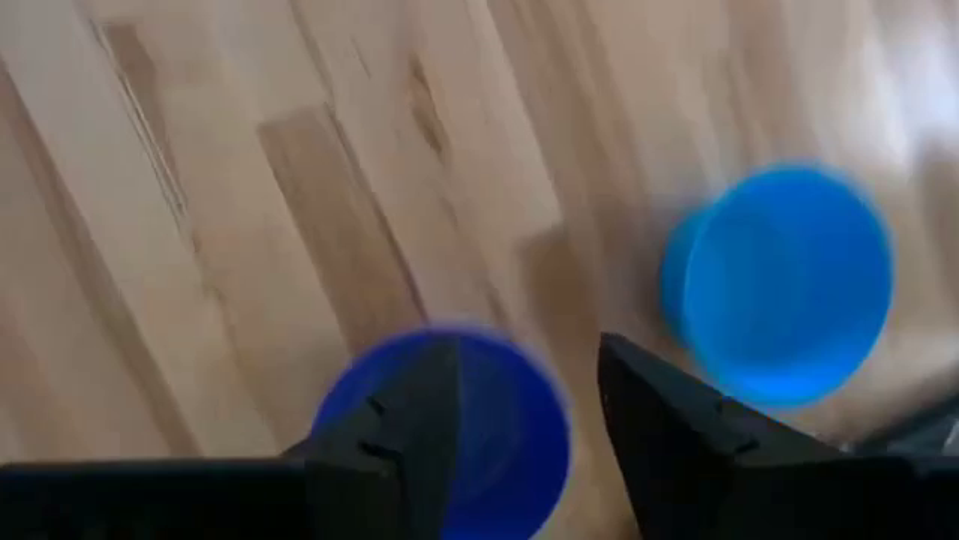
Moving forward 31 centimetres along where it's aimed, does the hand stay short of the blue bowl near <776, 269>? no
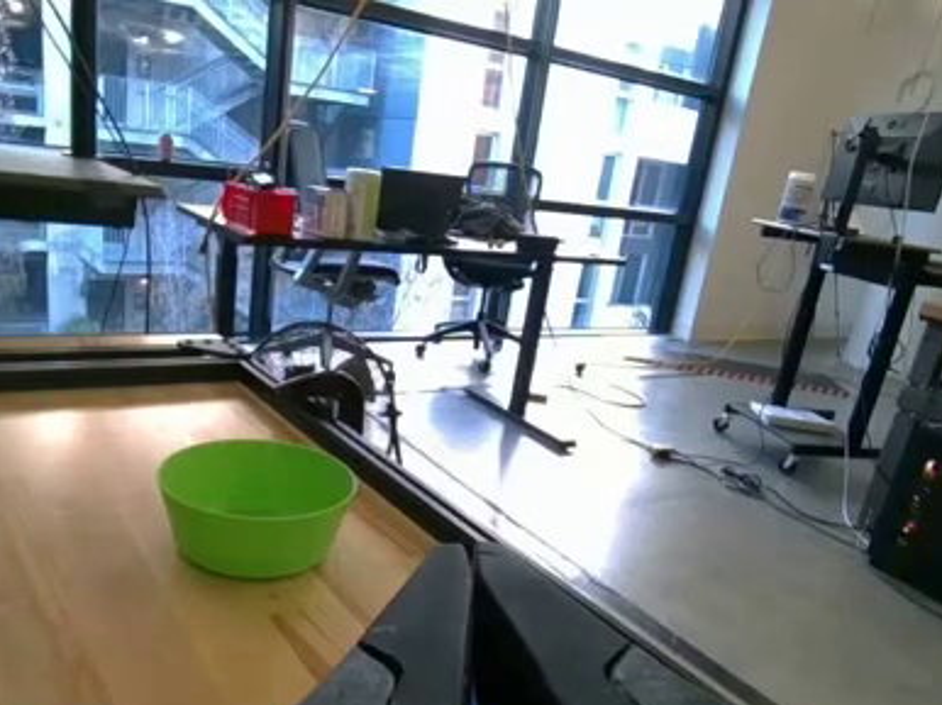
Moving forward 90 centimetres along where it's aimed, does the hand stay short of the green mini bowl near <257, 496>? no
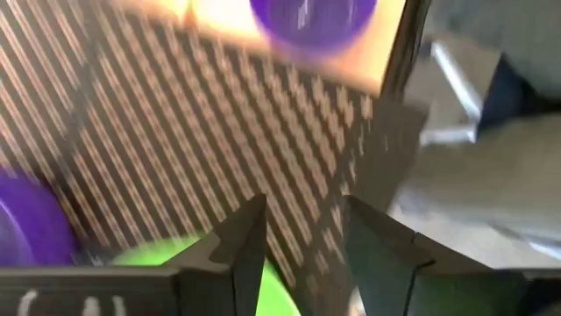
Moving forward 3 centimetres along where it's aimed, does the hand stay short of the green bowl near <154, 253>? yes
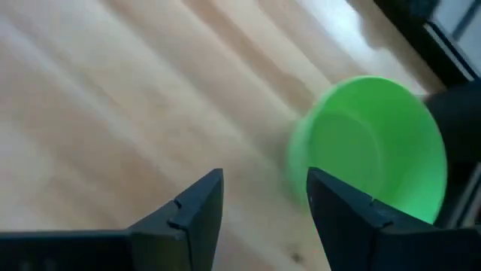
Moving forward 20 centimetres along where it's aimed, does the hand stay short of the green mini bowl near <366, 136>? no
